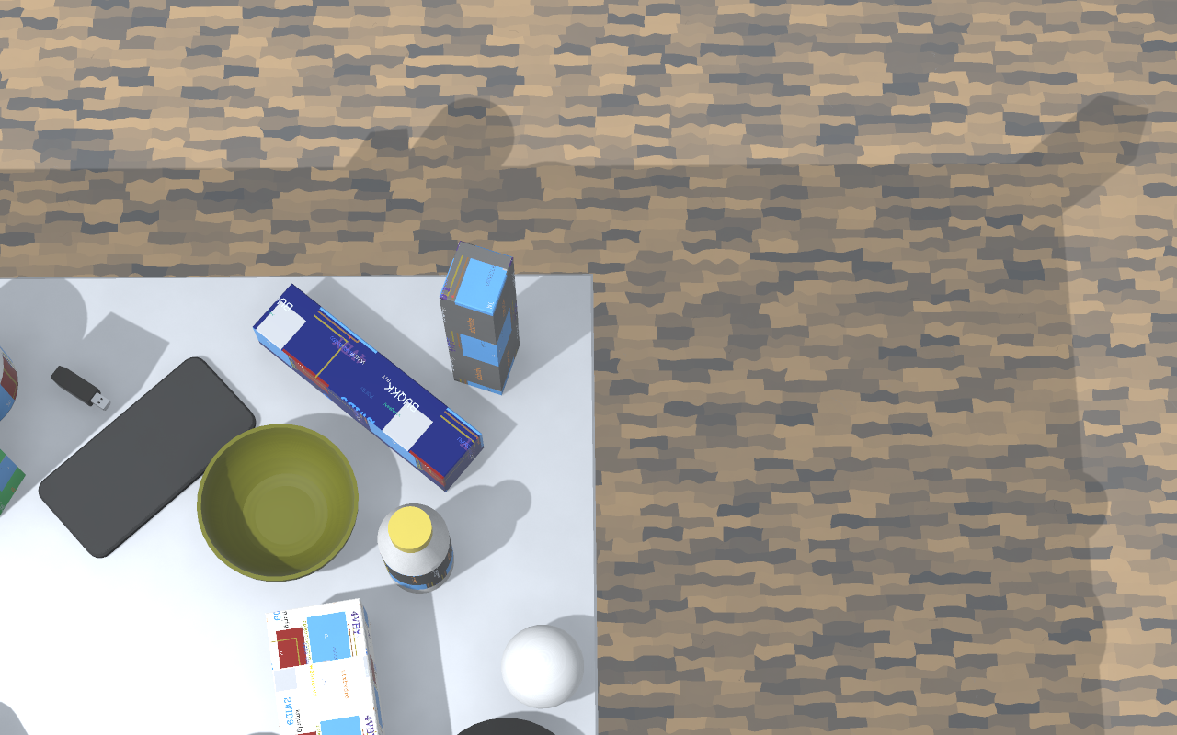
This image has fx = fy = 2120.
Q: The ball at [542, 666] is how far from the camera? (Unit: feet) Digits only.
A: 4.8
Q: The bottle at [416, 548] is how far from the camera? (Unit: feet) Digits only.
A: 4.7
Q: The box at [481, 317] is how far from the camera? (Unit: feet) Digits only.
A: 4.7
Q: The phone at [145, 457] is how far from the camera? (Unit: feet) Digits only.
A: 5.1
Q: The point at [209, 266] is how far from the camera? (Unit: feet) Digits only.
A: 8.4
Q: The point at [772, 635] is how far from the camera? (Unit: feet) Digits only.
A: 8.0
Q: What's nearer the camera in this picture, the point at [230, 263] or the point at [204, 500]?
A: point at [204, 500]
